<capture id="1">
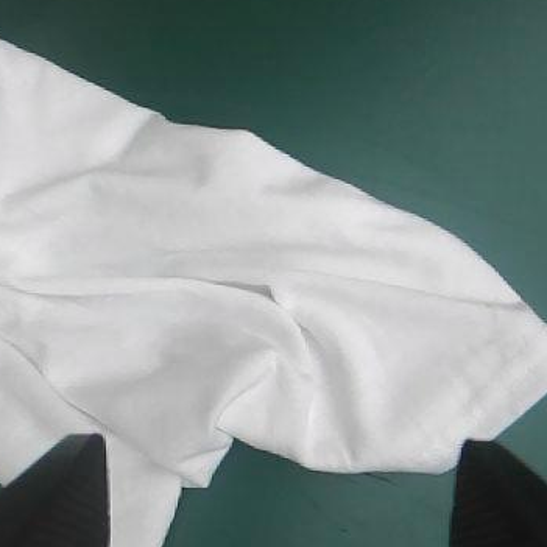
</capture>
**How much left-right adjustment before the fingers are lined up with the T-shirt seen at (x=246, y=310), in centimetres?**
1.3 cm to the left, approximately.

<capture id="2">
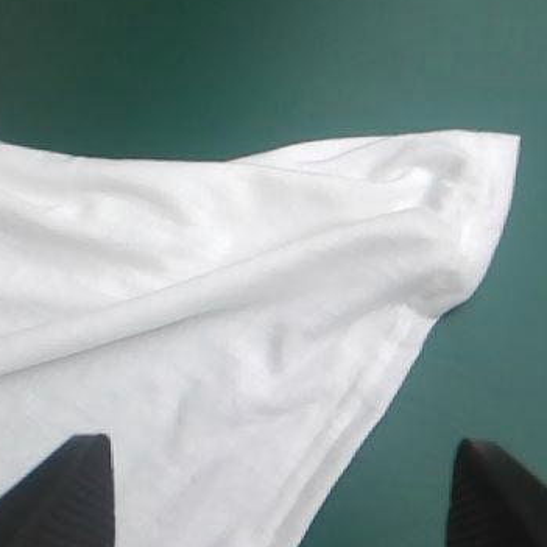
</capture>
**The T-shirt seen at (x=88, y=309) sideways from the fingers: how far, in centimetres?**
9.0 cm to the left, more or less.

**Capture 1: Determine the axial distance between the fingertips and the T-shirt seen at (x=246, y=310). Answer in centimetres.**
About 19.3 cm.

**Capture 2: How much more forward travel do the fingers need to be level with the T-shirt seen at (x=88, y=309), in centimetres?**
Roughly 23.4 cm.

